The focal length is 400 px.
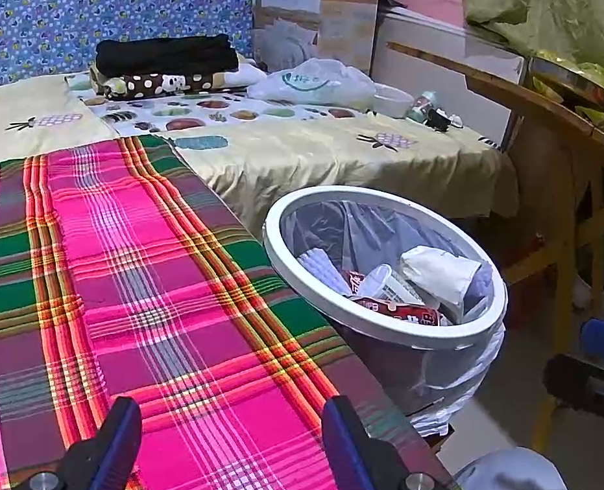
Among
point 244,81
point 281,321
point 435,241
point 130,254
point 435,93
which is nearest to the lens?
point 281,321

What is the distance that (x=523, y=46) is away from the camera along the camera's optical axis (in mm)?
935

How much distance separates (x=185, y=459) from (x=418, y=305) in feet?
0.761

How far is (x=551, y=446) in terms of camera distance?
2.455 ft

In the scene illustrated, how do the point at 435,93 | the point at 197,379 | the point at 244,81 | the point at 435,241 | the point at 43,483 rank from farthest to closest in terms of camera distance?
1. the point at 435,93
2. the point at 244,81
3. the point at 435,241
4. the point at 197,379
5. the point at 43,483

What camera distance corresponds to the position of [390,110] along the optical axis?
4.045ft

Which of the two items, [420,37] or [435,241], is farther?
[420,37]

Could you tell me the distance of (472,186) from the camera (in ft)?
3.272

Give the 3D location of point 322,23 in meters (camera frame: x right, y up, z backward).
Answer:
(0.096, 0.737, -1.183)

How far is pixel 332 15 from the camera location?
3.892 ft

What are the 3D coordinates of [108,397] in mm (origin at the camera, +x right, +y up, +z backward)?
(-105, -83, -188)

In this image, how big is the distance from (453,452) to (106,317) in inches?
31.56

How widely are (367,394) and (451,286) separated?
0.158 meters

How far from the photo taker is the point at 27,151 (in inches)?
24.65

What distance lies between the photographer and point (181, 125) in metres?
0.822

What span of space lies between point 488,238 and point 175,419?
4.097 feet

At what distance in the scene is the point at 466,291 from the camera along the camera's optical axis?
0.334 meters

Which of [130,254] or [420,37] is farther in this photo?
[420,37]

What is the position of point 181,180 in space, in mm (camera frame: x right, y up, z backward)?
(-130, 73, -422)

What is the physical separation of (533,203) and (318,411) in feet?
3.783

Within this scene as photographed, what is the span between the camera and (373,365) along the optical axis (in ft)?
0.956

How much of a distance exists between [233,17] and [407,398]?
1.559 m
